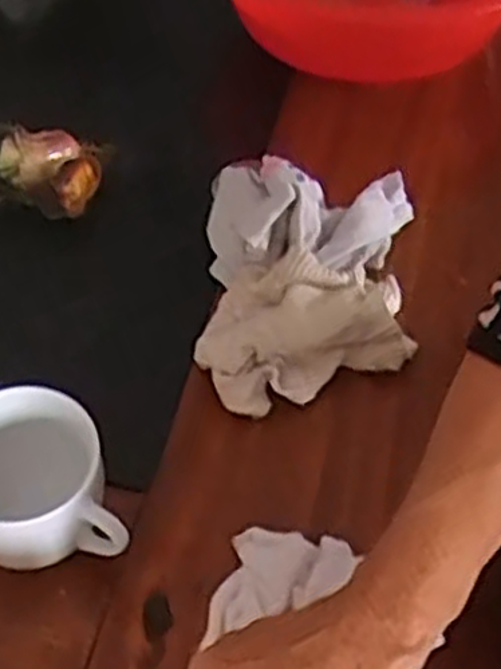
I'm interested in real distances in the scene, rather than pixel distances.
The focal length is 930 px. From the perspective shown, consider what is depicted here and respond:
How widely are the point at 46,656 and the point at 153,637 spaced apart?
0.05 m

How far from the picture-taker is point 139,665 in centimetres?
44.7

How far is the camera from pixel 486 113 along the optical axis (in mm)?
734

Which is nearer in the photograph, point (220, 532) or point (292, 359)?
point (220, 532)

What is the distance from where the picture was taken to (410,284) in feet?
1.96

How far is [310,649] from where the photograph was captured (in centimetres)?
35.2

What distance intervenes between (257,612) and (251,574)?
19 mm

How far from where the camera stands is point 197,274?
632mm

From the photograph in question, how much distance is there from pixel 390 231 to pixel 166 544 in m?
0.25

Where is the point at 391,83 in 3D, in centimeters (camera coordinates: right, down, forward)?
(11.2, -19.9, 73.0)

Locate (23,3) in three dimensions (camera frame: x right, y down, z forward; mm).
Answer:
(-221, -322, 871)

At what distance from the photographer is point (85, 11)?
2.998 ft

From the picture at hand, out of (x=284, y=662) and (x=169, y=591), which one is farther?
(x=169, y=591)

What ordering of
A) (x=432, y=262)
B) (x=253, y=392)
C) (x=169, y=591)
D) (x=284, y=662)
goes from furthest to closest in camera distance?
(x=432, y=262)
(x=253, y=392)
(x=169, y=591)
(x=284, y=662)

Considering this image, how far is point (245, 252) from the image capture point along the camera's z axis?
0.58 metres

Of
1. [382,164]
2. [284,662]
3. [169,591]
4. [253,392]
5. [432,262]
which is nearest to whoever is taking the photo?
[284,662]

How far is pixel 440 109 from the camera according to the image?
72.7cm

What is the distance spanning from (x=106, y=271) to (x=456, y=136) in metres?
0.29

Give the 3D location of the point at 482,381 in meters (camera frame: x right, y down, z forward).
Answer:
(0.094, 0.018, 0.387)

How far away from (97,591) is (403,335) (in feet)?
0.73

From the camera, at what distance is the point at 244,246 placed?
57.5cm

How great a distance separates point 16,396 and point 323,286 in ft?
0.64
